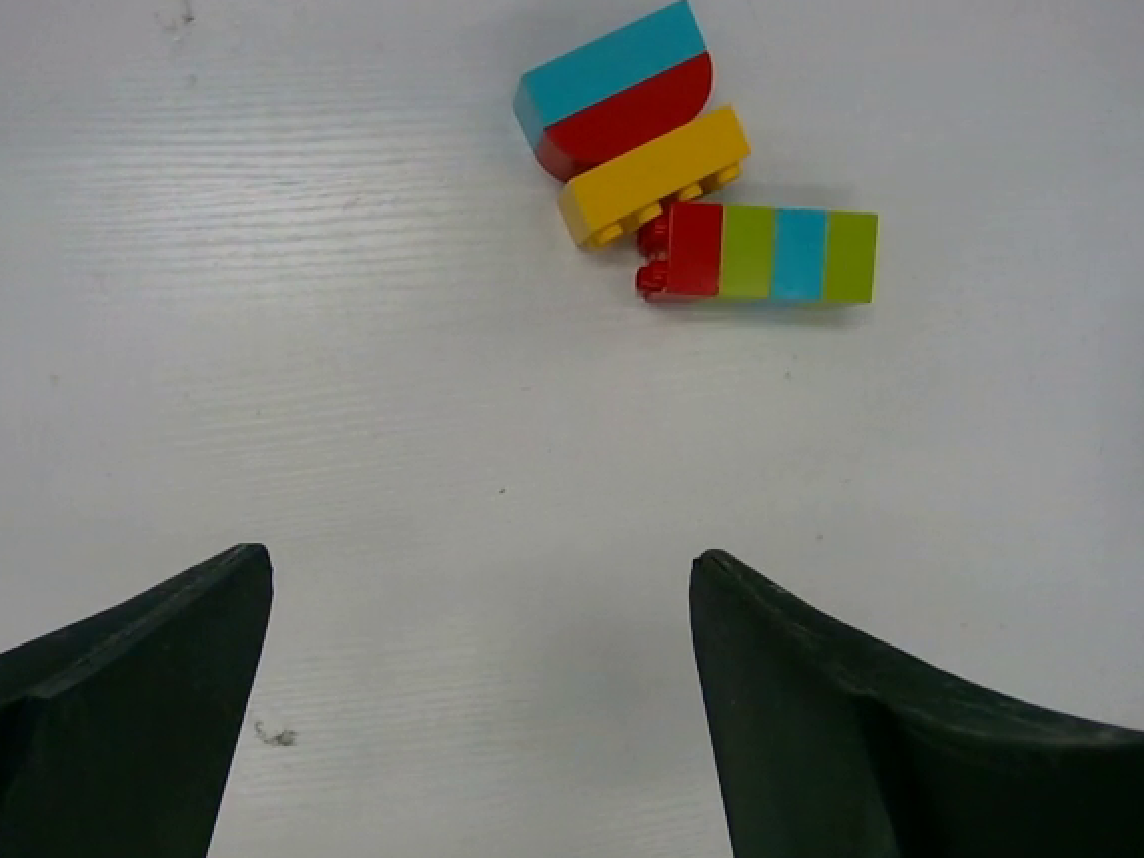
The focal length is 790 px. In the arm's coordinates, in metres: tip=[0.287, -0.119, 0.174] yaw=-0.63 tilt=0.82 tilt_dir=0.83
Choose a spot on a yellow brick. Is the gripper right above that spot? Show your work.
Yellow brick: at (612, 201)
Going straight down, the gripper lands at: (442, 491)
Offset right in the image: about 0.058 m
Offset up in the image: about 0.103 m
Image right, in the arm's axes = (cos(yaw), sin(yaw)) = (cos(-0.63), sin(-0.63)) = (0.808, -0.589)
Image up, in the arm's axes = (-sin(yaw), cos(yaw)) = (0.589, 0.808)
Move = offset right * image right + offset up * image up = 0.058 * (0.808, -0.589) + 0.103 * (0.589, 0.808) = (0.108, 0.049) m
Target = tip + move = (0.287, -0.119) + (0.108, 0.049) = (0.395, -0.070) m
Length of the move = sqrt(0.108^2 + 0.049^2) = 0.119 m
Lined up (within 0.02 m)? 0.119 >= 0.02, so no
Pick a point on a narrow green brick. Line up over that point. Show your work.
Narrow green brick: at (852, 231)
Going straight down, the gripper lands at: (442, 491)
Offset right in the image: about 0.144 m
Offset up in the image: about 0.095 m
Image right, in the arm's axes = (cos(yaw), sin(yaw)) = (cos(-0.63), sin(-0.63)) = (0.808, -0.589)
Image up, in the arm's axes = (-sin(yaw), cos(yaw)) = (0.589, 0.808)
Move = offset right * image right + offset up * image up = 0.144 * (0.808, -0.589) + 0.095 * (0.589, 0.808) = (0.172, -0.008) m
Target = tip + move = (0.287, -0.119) + (0.172, -0.008) = (0.459, -0.127) m
Length of the move = sqrt(0.172^2 + (-0.008)^2) = 0.172 m
Lined up before moving (within 0.02 m)? 0.172 >= 0.02, so no
